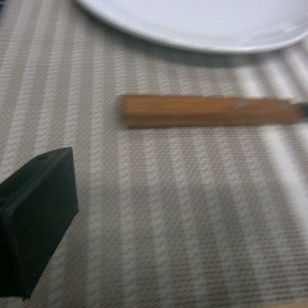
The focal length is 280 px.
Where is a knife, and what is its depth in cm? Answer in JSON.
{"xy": [211, 112], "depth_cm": 14.5}
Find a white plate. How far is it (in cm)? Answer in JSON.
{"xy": [204, 21], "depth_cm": 21.2}
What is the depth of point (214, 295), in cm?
10.2
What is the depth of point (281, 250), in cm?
11.5
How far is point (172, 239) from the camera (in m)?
0.112
